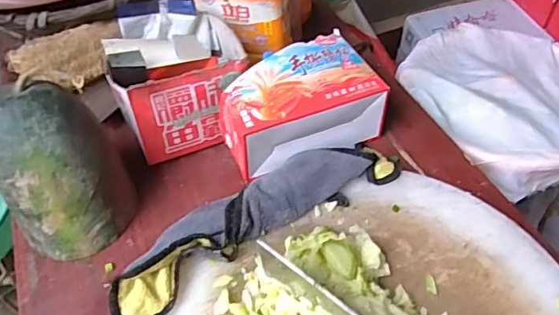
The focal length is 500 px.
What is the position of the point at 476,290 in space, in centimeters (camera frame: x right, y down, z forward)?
(20.6, 13.9, 51.5)

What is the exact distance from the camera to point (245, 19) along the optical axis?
765 millimetres

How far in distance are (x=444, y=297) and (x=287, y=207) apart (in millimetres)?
196

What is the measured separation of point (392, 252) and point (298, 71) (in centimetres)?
26.7

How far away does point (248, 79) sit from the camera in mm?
657

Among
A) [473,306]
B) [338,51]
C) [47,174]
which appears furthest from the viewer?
[338,51]

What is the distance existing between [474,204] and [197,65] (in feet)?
1.31

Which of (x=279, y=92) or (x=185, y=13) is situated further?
(x=185, y=13)

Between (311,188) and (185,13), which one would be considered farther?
(185,13)

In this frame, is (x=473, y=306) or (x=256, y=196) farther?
(x=256, y=196)

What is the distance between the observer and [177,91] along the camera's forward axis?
2.142 ft

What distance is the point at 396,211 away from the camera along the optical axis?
0.59m

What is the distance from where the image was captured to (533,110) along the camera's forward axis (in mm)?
800

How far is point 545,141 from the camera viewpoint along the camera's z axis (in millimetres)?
750

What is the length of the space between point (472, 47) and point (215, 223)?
2.070ft

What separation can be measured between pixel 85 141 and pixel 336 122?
311 millimetres

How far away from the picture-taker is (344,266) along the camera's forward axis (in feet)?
1.66

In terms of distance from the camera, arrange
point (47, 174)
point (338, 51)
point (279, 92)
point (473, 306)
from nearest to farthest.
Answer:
point (473, 306), point (47, 174), point (279, 92), point (338, 51)

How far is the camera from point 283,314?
0.50 m

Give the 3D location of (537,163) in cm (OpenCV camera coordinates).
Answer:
(38.4, 0.9, 72.8)

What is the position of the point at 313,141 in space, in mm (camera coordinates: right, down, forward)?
(47, -23, 692)

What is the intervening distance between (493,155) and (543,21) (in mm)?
970

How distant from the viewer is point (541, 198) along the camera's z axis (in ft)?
2.96
